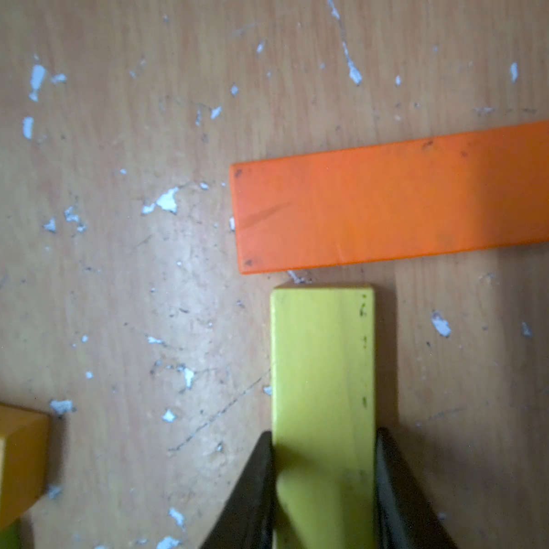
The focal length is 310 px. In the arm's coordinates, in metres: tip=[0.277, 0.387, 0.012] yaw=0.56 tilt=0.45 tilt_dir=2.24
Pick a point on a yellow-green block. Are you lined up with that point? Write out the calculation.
Yellow-green block: pixel (322, 356)
Spot straight below the gripper: (318, 447)
Gap right in the picture ≈ 0.001 m
Gap up in the picture ≈ 0.029 m
Picture right, in the arm's axes = (cos(yaw), sin(yaw)) = (cos(0.56), sin(0.56)) = (0.847, 0.531)
Picture up, in the arm's axes = (-sin(yaw), cos(yaw)) = (-0.531, 0.847)
Move = gap right * picture right + gap up * picture up = 0.001 * (0.847, 0.531) + 0.029 * (-0.531, 0.847) = (-0.015, 0.025) m
Goal = tip + move = (0.277, 0.387) + (-0.015, 0.025) = (0.262, 0.412) m
Length of the move = sqrt((-0.015)^2 + 0.025^2) = 0.029 m
Lined up (within 0.02 m)? 0.029 >= 0.02, so no
